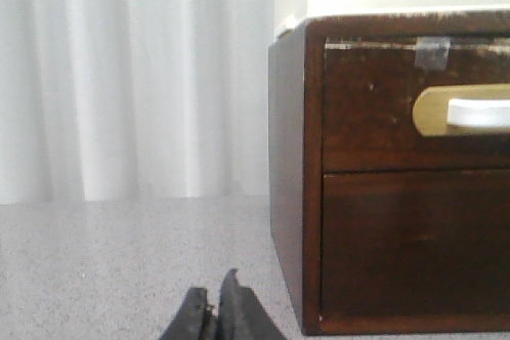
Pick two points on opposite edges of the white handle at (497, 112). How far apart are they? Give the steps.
Real span ≈ 1.6 cm
Opposite edges: (497, 99), (497, 127)
Span in the image = 127 - 99 = 28 px
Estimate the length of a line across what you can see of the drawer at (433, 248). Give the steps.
Real span ≈ 11.1 cm
Opposite edges: (432, 171), (435, 330)
Span in the image = √((435 - 432)² + (330 - 171)²) = 159 px
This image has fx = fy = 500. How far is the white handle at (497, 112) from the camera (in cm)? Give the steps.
Distance from the camera = focal length × real span / span in the image = 500 × 1.6 / 28 = 28.6 cm
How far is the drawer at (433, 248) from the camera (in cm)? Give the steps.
Distance from the camera = focal length × real span / span in the image = 500 × 11.1 / 159 = 34.9 cm
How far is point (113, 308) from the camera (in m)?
0.409
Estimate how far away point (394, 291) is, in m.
0.342
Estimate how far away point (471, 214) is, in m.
0.328
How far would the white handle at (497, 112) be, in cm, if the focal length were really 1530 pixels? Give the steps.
Distance from the camera = focal length × real span / span in the image = 1530 × 1.6 / 28 = 87.4 cm
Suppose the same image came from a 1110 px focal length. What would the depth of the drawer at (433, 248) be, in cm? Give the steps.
Distance from the camera = focal length × real span / span in the image = 1110 × 11.1 / 159 = 77.5 cm
